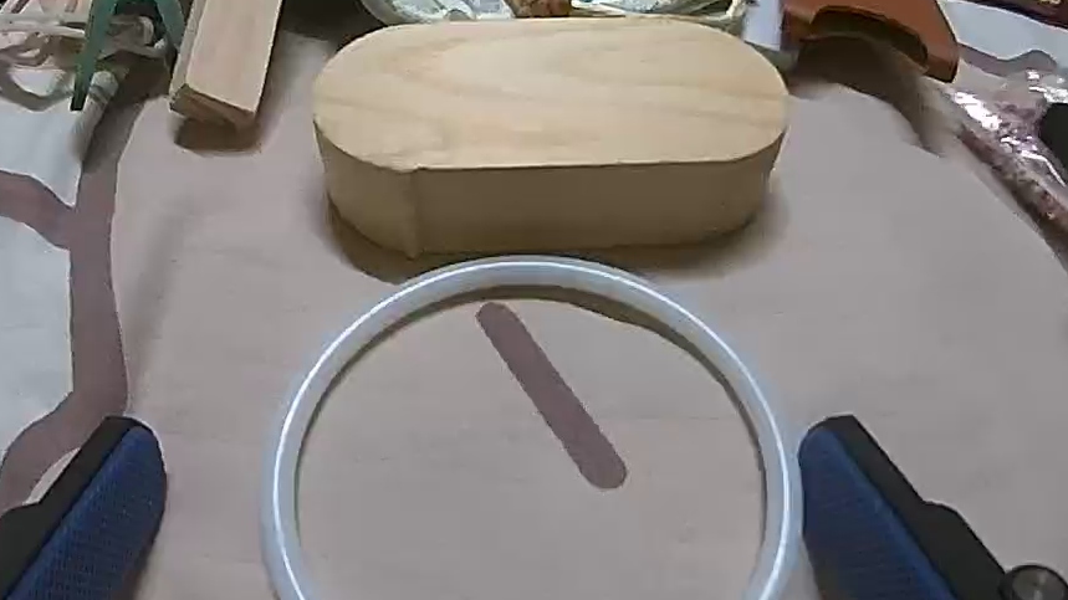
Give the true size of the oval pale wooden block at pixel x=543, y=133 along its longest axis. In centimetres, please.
Somewhere around 8.4 centimetres.
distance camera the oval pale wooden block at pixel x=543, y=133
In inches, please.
The depth is 5.1 inches.
